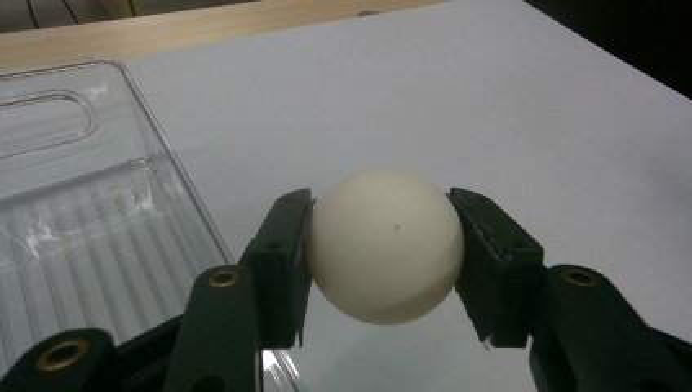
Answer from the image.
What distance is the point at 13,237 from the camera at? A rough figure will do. 8 inches
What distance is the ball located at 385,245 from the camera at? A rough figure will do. 3 inches
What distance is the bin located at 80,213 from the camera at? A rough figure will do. 8 inches
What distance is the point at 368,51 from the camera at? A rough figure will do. 15 inches
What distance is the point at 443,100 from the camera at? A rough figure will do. 13 inches
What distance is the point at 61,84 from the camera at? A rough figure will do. 7 inches
